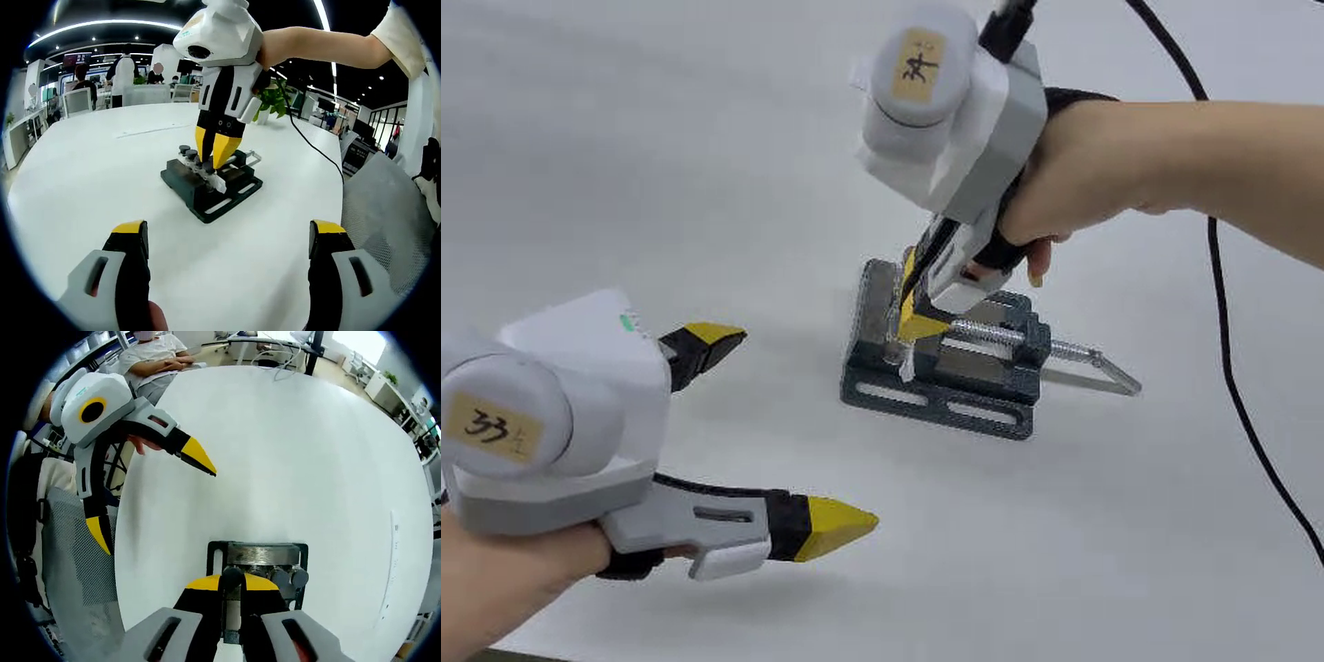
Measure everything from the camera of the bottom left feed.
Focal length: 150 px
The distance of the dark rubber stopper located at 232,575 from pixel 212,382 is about 16.9 in.
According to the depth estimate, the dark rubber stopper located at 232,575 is 4.6 in from the camera.
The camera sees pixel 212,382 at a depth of 11.3 in.
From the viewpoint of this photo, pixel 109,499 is 10.0 in away.
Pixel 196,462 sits 5.8 in from the camera.
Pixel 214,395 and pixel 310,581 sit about 16.1 in from each other.
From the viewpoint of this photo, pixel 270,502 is 7.9 in away.
